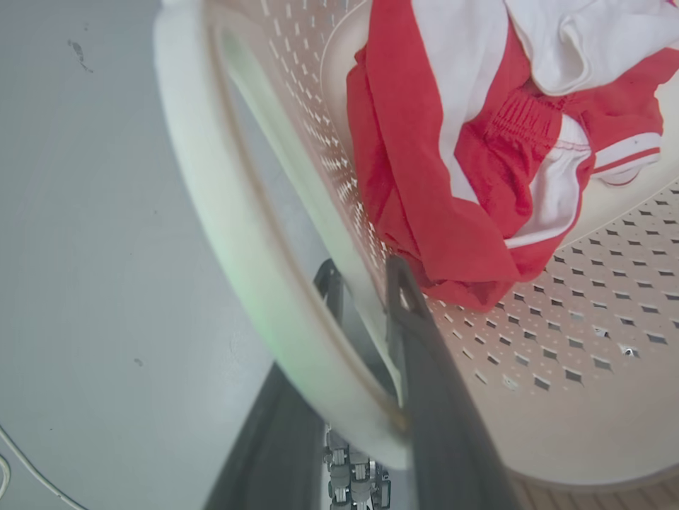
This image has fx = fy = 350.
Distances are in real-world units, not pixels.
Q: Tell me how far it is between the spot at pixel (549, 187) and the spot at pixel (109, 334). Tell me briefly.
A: About 0.577 m.
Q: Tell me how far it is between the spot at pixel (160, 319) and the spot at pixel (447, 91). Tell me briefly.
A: About 0.499 m.
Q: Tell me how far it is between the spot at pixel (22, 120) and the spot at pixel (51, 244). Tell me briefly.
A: About 0.158 m.
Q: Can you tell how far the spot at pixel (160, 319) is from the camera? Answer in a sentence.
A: It's about 0.516 m away.
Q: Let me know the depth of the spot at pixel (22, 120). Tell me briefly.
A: 0.450 m from the camera.
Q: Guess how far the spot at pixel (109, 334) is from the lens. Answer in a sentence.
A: I'd estimate 0.521 m.
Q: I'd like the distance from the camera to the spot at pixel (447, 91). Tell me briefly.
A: Looks like 0.153 m.
